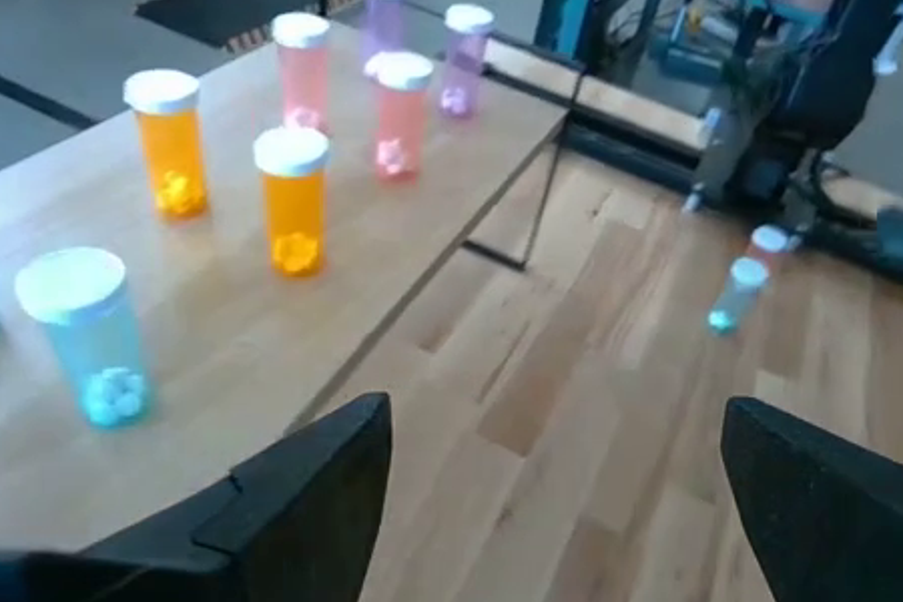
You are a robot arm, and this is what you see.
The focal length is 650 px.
Pushing the white cap near column 161, row 91 from its left side in the image, would it travel toward the edge or the middle of the photo? Answer: the middle
Viewing this image upside down (turned, not mirrored), which side of the white cap near column 161, row 91 is the paler pink bottle near column 402, row 69 on, right or left? Answer: left
